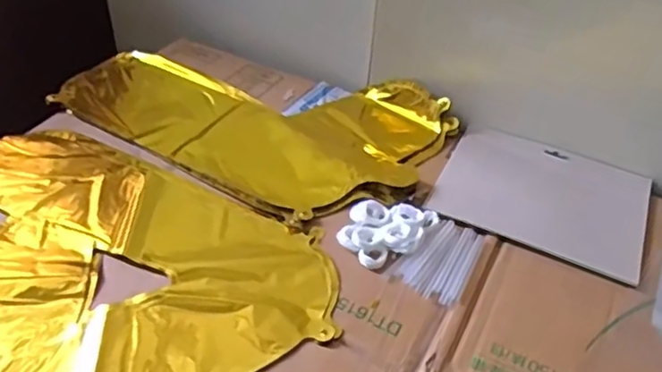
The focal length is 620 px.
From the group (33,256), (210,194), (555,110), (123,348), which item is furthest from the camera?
(555,110)

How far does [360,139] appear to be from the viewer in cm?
67.7

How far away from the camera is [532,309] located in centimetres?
50.7

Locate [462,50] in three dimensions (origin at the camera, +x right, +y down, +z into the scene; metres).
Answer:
(0.141, -0.146, 0.668)

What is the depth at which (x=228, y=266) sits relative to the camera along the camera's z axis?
52.1 cm

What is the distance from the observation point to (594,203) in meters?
0.615

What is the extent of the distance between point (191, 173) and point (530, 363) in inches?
13.98

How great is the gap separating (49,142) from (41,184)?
7.0cm

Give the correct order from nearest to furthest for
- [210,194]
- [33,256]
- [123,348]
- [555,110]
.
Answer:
[123,348] < [33,256] < [210,194] < [555,110]

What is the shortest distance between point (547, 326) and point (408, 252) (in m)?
0.127

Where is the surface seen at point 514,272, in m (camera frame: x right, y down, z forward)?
(0.160, 0.075, 0.538)

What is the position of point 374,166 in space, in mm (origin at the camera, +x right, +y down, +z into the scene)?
(44, -19, 628)

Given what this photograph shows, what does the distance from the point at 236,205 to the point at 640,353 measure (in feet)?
1.192

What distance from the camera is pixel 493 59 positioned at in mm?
666

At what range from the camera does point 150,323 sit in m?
0.473

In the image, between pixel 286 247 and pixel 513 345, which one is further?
pixel 286 247

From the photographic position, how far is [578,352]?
0.478m

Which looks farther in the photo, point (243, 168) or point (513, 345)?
point (243, 168)

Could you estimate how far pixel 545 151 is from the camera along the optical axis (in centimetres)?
68.0

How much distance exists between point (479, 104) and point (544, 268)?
0.222m

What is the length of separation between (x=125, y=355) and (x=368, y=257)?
0.690 feet

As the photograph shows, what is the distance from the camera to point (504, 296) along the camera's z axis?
0.517m
